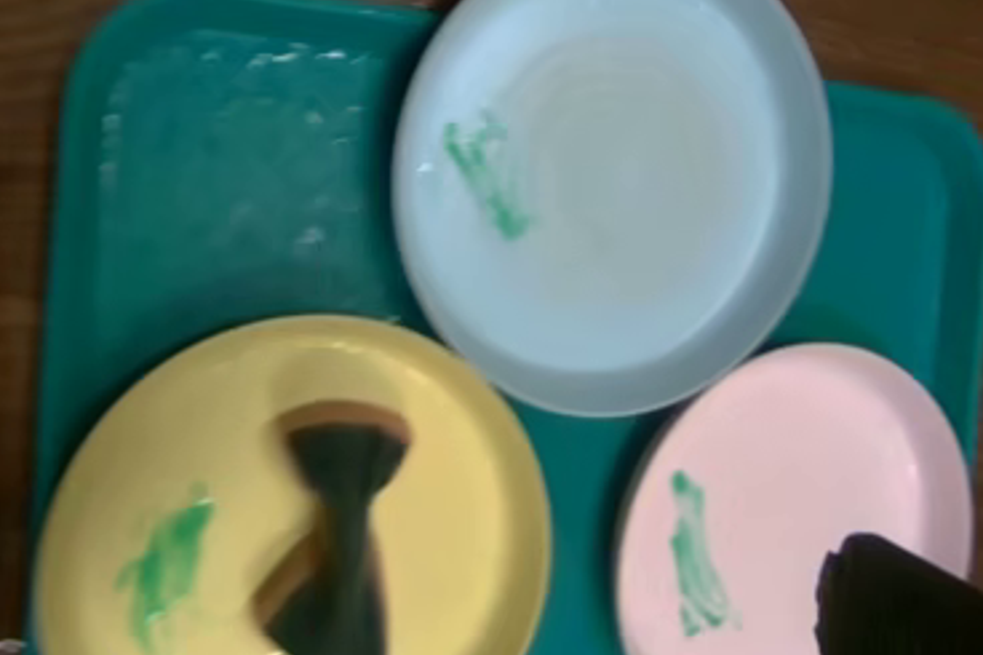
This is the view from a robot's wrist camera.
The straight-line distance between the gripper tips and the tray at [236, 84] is 251mm.
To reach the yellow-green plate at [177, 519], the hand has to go left.
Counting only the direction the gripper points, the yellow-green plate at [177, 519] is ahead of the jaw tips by 174mm.
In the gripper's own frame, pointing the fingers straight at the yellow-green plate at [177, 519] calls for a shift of 83mm to the left and 152mm down.
